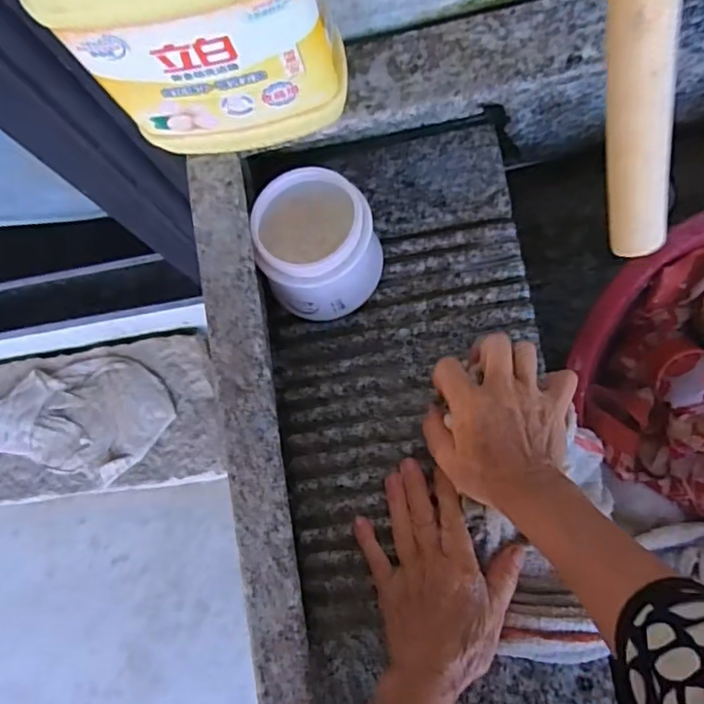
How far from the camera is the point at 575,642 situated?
390mm

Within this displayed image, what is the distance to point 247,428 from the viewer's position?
0.430 meters

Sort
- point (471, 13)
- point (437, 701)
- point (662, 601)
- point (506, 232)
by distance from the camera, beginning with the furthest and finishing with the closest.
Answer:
point (506, 232) → point (471, 13) → point (437, 701) → point (662, 601)

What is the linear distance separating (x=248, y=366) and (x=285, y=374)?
0.083 meters

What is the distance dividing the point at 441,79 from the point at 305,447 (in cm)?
29.2

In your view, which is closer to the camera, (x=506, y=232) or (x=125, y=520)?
(x=506, y=232)

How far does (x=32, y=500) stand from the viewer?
1.148 m

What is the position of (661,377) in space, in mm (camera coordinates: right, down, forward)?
(258, 25, 503)

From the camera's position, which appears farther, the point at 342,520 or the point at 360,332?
the point at 360,332

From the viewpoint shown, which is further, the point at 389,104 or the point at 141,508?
the point at 141,508

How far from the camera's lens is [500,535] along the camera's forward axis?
0.428m

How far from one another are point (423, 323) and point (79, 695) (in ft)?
3.716

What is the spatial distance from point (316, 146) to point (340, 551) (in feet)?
1.182

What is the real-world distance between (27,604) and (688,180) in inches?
52.95

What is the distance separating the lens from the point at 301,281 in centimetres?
47.5

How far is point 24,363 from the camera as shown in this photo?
118.3 centimetres

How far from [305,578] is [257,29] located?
1.185ft

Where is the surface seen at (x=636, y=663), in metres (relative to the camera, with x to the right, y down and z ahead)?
(0.147, 0.162, 0.291)

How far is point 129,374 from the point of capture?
3.697ft

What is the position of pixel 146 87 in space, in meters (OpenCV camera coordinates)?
(-0.121, -0.152, 0.386)

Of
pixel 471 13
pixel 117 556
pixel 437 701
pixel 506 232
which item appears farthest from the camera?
pixel 117 556

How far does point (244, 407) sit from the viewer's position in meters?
0.433

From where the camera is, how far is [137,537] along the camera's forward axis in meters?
1.202
